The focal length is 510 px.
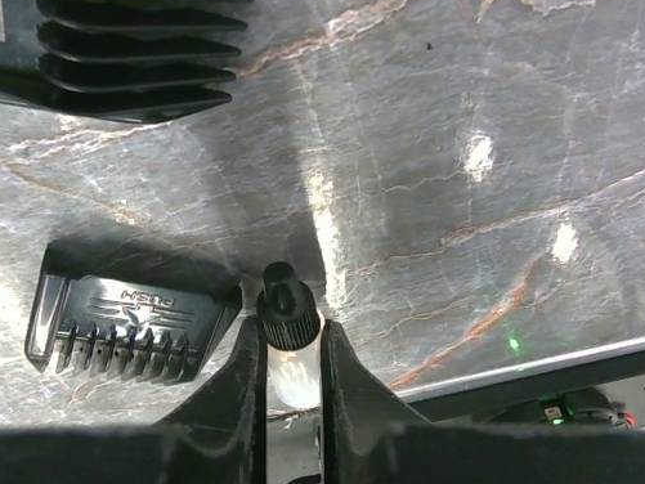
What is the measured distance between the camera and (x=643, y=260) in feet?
0.564

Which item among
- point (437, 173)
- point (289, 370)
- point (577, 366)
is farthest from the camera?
point (577, 366)

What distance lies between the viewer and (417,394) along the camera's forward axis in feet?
0.695

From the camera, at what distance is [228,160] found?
0.111 meters

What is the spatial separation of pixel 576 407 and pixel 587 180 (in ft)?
0.383

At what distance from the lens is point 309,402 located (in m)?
0.194

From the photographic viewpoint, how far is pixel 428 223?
138 mm

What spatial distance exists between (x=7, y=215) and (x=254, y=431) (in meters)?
0.075

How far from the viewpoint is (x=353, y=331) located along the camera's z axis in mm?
167

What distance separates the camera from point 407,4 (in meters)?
0.095

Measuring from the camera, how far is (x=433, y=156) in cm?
12.2

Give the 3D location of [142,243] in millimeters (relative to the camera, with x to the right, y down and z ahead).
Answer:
(-44, 1, 122)

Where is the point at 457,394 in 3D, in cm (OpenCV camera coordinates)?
(5.8, 6.6, 21.6)

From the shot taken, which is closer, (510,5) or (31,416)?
(510,5)

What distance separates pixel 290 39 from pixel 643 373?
221 millimetres

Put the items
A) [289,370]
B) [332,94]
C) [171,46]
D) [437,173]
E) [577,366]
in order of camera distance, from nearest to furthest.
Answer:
[171,46] < [332,94] < [437,173] < [289,370] < [577,366]

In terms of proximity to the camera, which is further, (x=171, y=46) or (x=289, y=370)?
(x=289, y=370)

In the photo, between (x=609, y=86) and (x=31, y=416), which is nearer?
(x=609, y=86)

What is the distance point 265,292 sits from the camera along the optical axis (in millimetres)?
136

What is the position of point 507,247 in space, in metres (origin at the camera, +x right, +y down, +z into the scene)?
(0.055, 0.002, 0.152)

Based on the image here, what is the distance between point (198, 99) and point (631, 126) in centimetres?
10.5

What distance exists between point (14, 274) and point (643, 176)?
168 mm

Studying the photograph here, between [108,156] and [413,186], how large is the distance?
71mm
